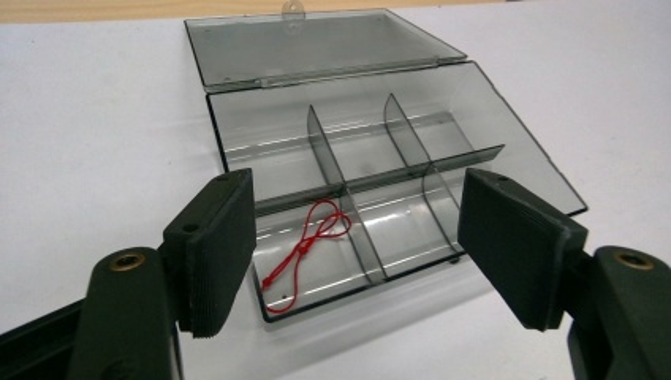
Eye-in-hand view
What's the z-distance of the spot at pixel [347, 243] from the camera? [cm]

Somewhere near 20.0 centimetres.

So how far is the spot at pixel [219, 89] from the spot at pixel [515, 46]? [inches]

Straight line: 11.7 inches.

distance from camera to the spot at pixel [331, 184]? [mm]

Estimated at 203 millimetres.

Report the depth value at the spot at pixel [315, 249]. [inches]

Close to 7.7 inches.

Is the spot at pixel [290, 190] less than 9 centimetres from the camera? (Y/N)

N

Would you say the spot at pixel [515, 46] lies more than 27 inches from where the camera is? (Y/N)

N

